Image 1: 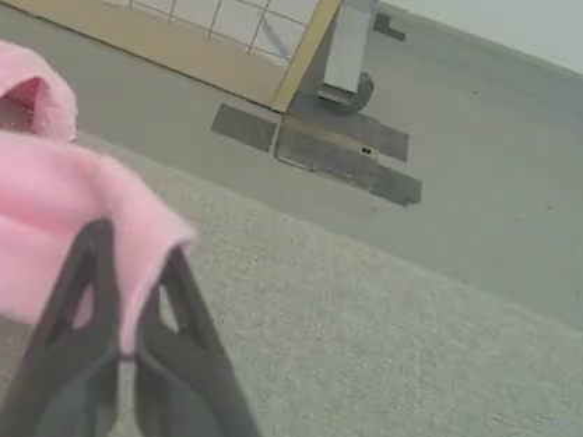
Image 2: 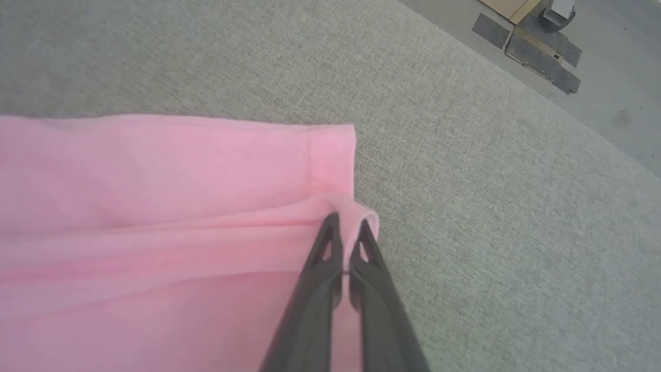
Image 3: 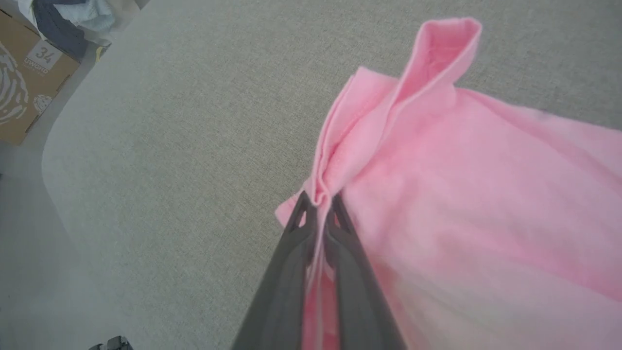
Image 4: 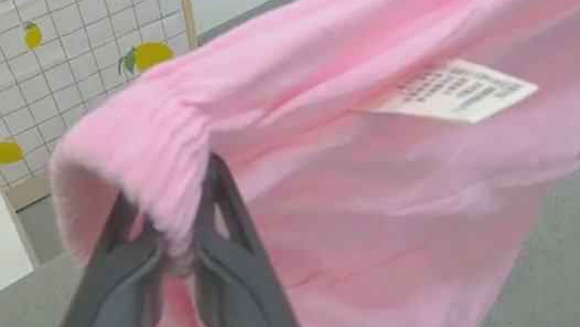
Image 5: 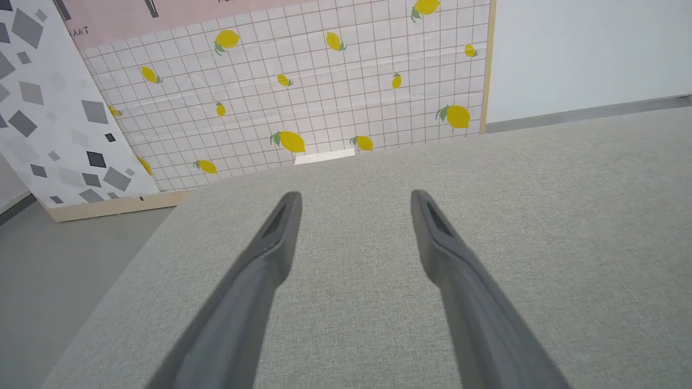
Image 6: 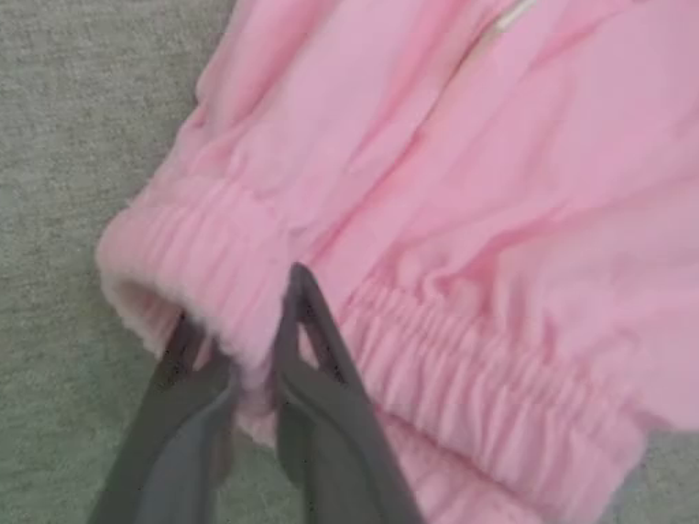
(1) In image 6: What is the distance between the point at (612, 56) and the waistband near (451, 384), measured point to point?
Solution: 99 mm
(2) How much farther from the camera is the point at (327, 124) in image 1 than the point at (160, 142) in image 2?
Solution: 721 mm
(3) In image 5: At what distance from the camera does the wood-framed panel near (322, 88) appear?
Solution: 890 mm
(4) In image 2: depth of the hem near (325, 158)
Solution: 125 mm
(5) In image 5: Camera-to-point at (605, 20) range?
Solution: 943 mm
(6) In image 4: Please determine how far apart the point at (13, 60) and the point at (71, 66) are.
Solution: 109 mm
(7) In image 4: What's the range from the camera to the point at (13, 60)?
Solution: 828 mm
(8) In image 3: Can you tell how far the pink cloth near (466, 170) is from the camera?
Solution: 138 mm
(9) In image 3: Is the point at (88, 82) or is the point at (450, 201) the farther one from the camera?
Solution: the point at (88, 82)
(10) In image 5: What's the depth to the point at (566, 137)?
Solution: 419 mm
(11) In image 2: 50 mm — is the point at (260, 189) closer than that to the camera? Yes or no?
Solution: no
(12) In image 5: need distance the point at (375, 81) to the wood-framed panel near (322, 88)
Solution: 172 mm
